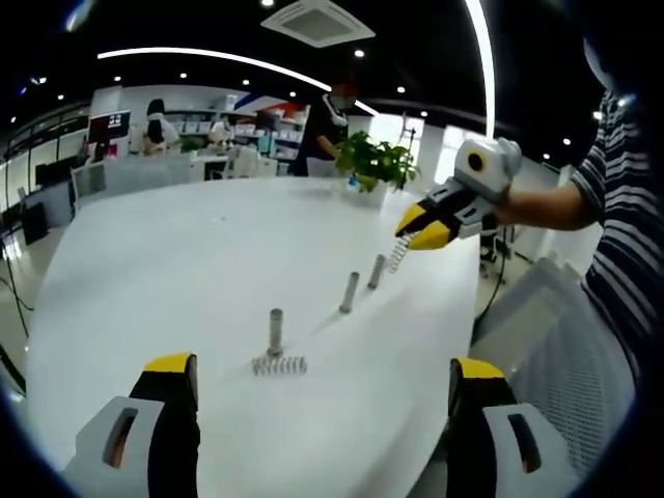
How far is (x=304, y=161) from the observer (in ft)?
5.164

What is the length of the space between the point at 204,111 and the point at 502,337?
5.483m

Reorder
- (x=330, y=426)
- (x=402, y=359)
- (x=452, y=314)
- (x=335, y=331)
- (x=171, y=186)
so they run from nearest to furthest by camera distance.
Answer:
(x=330, y=426)
(x=402, y=359)
(x=335, y=331)
(x=452, y=314)
(x=171, y=186)

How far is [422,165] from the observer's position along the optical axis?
4.384m

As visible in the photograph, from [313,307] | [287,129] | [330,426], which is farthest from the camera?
[287,129]

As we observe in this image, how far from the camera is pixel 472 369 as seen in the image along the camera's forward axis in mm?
78

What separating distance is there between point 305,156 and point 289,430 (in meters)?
1.690

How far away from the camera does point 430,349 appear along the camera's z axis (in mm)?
244

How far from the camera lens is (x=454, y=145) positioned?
3809 mm

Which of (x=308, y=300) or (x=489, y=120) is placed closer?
(x=308, y=300)

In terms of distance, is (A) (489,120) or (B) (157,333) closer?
(B) (157,333)

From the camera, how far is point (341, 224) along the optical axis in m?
0.632

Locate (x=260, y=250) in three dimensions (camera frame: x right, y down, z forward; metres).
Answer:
(-0.131, -0.013, 0.404)

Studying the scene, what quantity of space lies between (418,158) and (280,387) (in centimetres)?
528.9

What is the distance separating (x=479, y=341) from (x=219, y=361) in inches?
15.44

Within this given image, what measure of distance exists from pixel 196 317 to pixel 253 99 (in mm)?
5709

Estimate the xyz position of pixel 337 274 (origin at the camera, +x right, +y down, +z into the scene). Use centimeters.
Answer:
(1.4, 2.9, 37.8)

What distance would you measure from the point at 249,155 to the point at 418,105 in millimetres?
3774

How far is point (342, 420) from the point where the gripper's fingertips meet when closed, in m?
0.091

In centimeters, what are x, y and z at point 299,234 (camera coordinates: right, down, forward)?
(-7.1, -5.3, 50.8)

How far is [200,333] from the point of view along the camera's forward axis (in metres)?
0.204

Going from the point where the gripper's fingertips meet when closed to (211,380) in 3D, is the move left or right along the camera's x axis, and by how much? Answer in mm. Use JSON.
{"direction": "left", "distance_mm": 114}

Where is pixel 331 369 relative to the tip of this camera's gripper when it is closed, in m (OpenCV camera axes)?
(-0.002, 0.055, 0.087)

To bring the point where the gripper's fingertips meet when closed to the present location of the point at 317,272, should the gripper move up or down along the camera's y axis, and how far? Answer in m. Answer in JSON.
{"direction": "up", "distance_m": 0.034}

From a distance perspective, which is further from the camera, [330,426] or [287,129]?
[287,129]

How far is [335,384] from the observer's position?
18.7 centimetres

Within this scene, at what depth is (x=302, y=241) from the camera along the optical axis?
477mm
